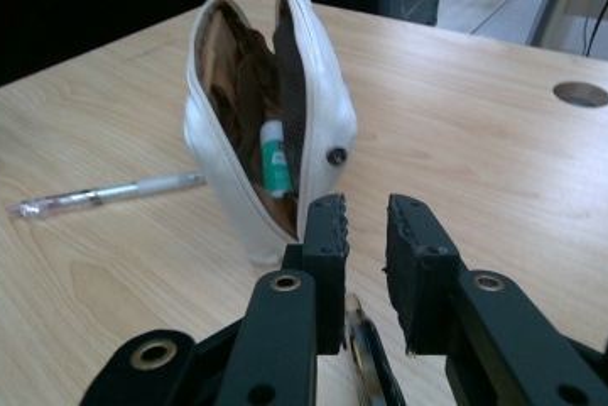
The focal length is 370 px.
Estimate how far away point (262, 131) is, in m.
0.29
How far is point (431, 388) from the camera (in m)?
0.18
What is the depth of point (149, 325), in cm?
20.7
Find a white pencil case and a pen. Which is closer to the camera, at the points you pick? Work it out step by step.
White pencil case: at (227, 85), depth ≈ 22.2 cm
Pen: at (39, 207), depth ≈ 27.0 cm
Depths: 22.2 < 27.0
Closer: white pencil case
